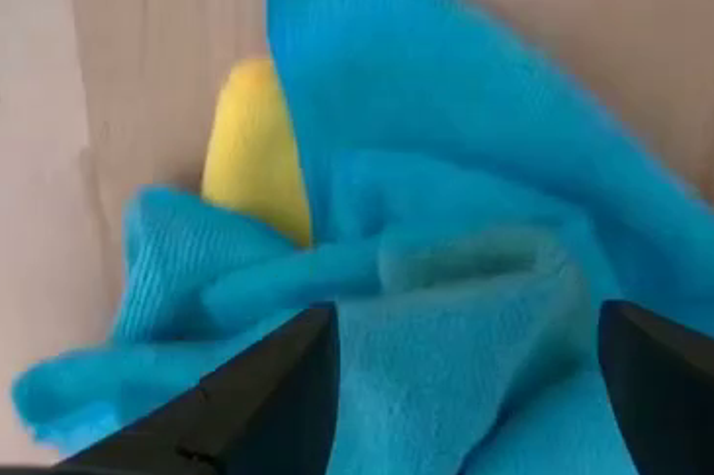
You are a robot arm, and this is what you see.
Would the fingertips end up beyond the blue towel at (501, 214) if the gripper moved forward exactly 76 mm?
A: Yes
B: No
A
If the robot picked up the blue towel at (501, 214), would it need to carry it left or right to reach the yellow cloth at (253, 180)?
A: left
B: right
A
